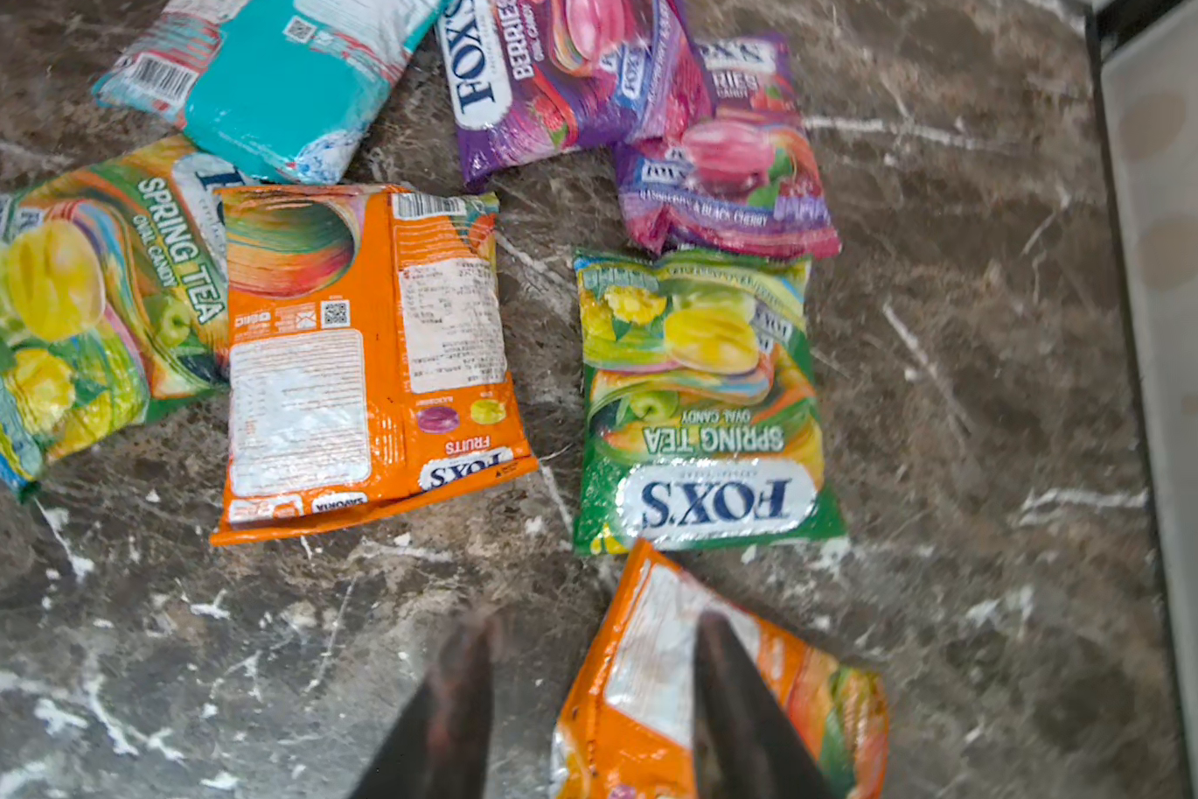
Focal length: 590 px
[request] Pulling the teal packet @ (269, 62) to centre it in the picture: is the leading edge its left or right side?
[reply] right
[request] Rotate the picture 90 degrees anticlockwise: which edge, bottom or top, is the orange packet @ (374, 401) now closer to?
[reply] bottom
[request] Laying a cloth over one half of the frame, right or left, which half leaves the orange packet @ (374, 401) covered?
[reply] left
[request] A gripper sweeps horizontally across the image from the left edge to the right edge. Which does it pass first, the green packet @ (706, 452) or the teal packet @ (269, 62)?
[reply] the teal packet
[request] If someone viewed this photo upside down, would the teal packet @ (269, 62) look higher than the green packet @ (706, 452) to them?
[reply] no
